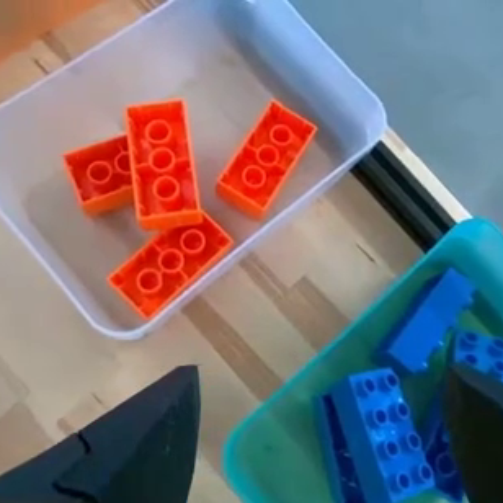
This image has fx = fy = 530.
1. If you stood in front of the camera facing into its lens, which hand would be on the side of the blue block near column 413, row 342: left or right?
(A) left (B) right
(A) left
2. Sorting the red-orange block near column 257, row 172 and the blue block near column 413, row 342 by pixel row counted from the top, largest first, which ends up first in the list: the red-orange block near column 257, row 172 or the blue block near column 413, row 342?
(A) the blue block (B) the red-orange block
(A) the blue block
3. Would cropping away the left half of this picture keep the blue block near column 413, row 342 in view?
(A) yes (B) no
(A) yes
